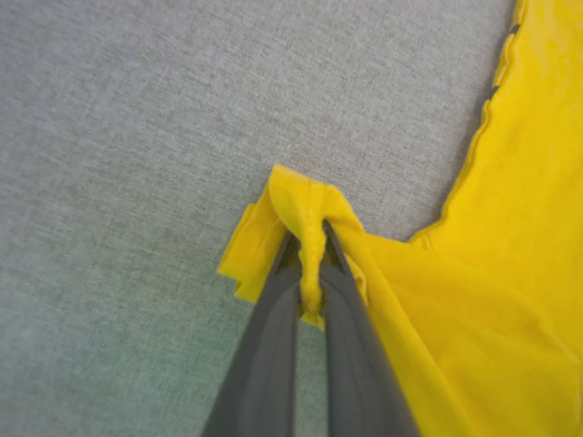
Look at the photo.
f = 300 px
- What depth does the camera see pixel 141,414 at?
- 4.1 inches
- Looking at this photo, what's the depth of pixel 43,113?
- 3.6 inches
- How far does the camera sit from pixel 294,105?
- 4.3 inches
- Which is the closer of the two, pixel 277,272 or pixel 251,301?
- pixel 277,272
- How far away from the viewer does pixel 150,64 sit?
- 3.9 inches
